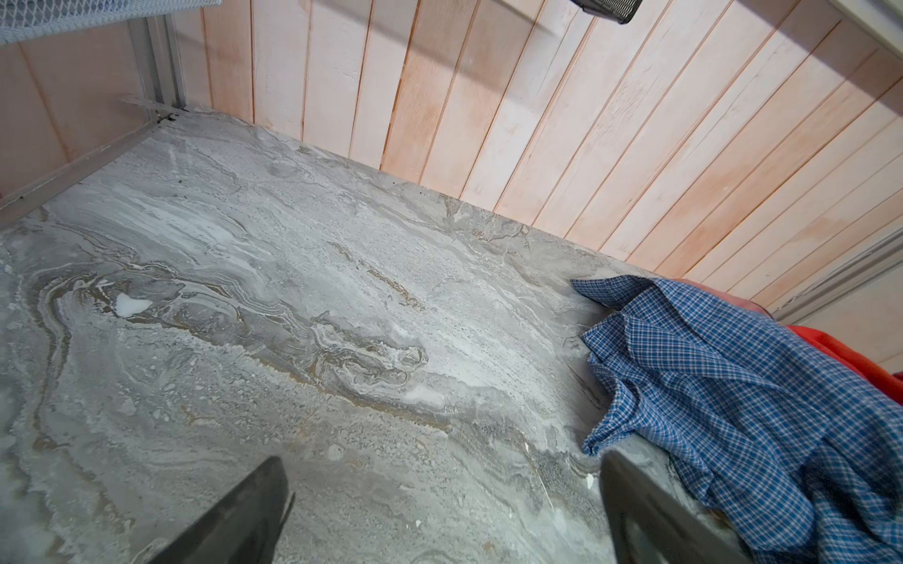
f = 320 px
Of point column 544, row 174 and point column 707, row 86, point column 544, row 174 is lower.
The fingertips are 14 cm off the work surface.
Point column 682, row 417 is 4 cm above the work surface.
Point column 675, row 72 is 25 cm above the work surface.
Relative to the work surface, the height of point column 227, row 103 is 0 cm.
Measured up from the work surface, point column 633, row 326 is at 6 cm.
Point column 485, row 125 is 10 cm above the work surface.
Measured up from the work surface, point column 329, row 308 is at 0 cm.
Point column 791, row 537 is 5 cm above the work surface.
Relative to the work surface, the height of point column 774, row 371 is 11 cm.
